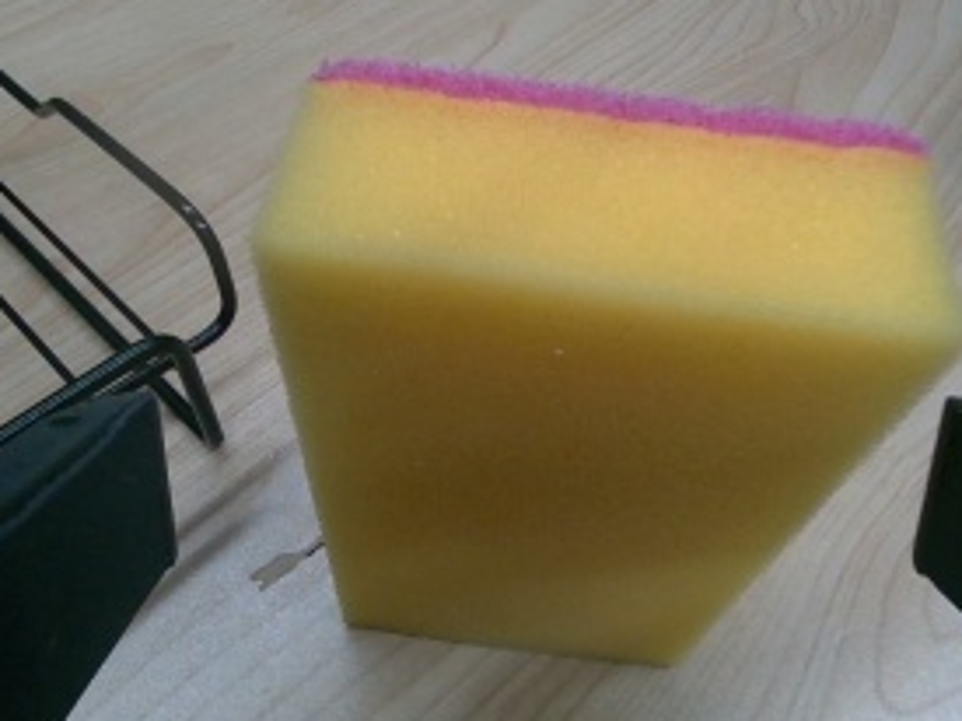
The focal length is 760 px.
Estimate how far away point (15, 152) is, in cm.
23.6
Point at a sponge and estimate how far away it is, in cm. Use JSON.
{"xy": [610, 302], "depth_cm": 7.3}
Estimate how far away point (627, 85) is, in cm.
27.5
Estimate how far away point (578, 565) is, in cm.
12.0
